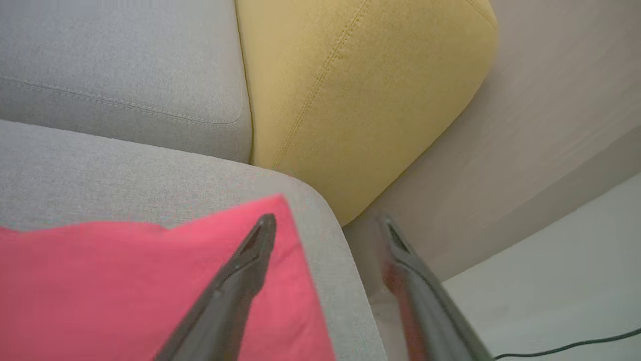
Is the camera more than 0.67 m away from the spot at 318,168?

No

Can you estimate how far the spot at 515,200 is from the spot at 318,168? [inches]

12.9

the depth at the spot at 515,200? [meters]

0.386

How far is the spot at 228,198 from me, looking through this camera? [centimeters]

27.6

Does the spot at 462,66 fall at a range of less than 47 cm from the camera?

Yes

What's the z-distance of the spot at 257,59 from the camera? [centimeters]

52.9

